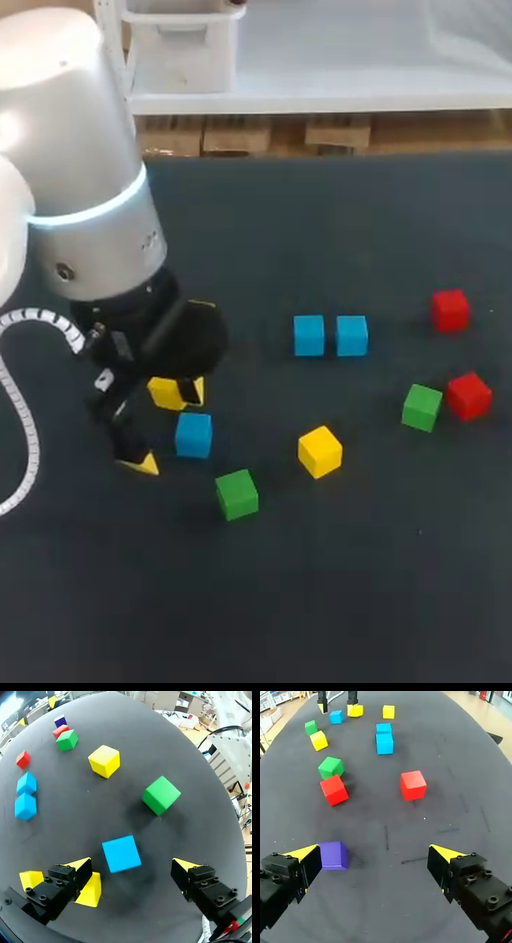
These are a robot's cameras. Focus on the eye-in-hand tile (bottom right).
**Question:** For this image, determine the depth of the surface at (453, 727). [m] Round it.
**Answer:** Around 0.33 meters

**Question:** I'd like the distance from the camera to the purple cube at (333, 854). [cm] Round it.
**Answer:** Around 15 centimeters

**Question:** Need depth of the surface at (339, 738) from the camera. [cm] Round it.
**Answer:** Around 30 centimeters

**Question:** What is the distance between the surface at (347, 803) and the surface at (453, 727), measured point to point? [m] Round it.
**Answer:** Around 0.35 meters

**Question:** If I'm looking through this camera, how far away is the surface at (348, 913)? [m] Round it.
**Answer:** Around 0.15 meters

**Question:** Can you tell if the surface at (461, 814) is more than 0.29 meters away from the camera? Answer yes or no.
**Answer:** No

